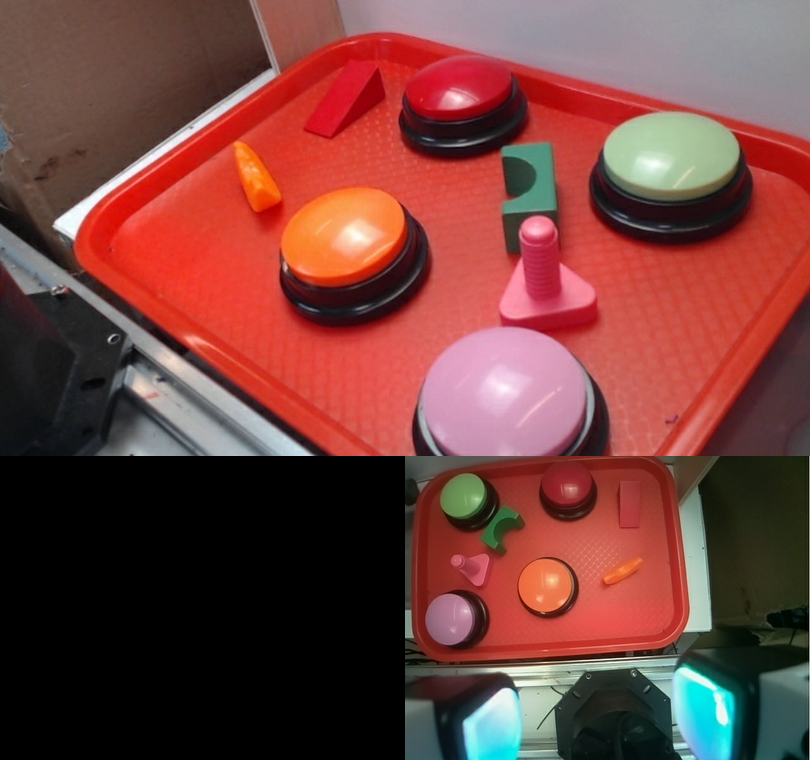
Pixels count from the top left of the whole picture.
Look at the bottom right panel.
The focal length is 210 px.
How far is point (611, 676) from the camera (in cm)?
27.6
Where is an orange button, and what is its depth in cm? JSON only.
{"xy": [546, 586], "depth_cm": 28.2}
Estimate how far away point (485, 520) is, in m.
0.308
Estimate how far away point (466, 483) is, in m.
0.288
